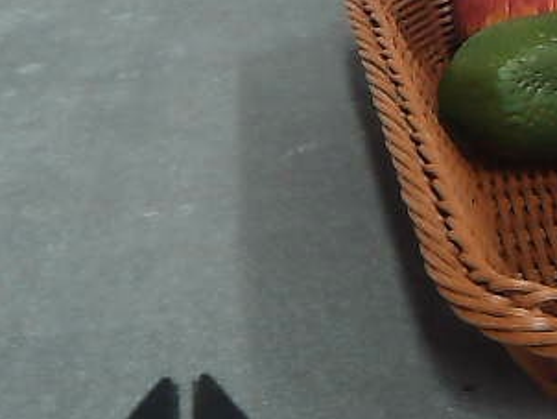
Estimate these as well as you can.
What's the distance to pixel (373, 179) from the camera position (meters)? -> Estimated at 0.372 m.
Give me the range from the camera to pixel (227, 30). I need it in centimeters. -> Estimated at 53.7 cm.
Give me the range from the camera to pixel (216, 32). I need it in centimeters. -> Depth: 53.6 cm.
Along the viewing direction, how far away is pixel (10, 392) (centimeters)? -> Roughly 28.9 cm from the viewpoint.
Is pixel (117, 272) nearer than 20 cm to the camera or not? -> no
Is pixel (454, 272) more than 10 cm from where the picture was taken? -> yes
